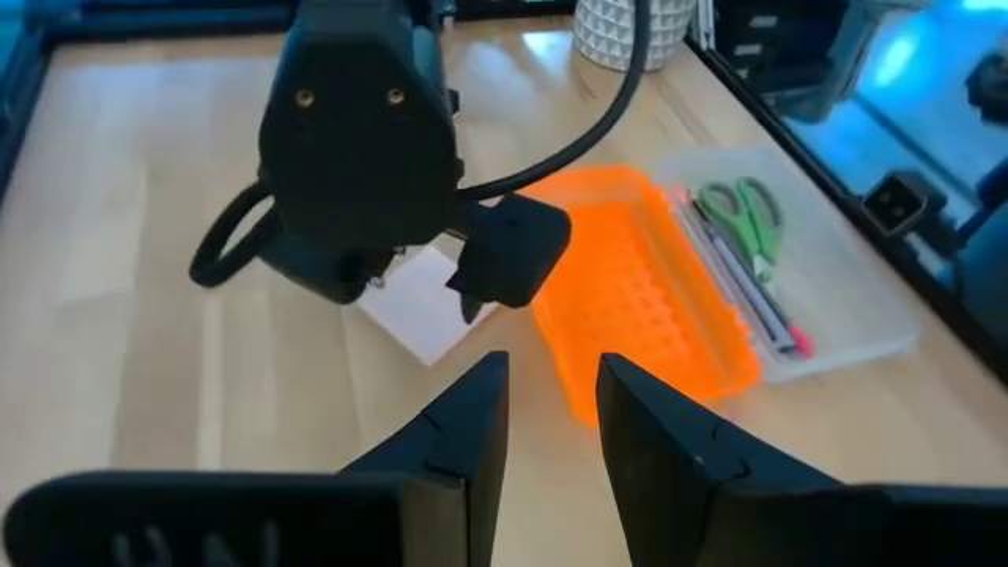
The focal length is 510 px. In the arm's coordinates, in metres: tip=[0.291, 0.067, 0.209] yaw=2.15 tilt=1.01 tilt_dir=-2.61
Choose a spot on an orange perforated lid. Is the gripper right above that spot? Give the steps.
Orange perforated lid: at (646, 284)
Where the gripper would land: (499, 566)
Error right in the picture ~ 0.115 m
Error up in the picture ~ 0.202 m
Picture right, in the arm's axes = (cos(yaw), sin(yaw)) = (cos(2.15), sin(2.15)) = (-0.547, 0.837)
Picture up, in the arm's axes = (-sin(yaw), cos(yaw)) = (-0.837, -0.547)
Move = error right * picture right + error up * picture up = 0.115 * (-0.547, 0.837) + 0.202 * (-0.837, -0.547) = (-0.232, -0.014) m
Goal = tip + move = (0.291, 0.067) + (-0.232, -0.014) = (0.059, 0.053) m
Distance to move = sqrt((-0.232)**2 + (-0.014)**2) = 0.232 m
Lined up (within 0.02 m)? 0.232 >= 0.02, so no
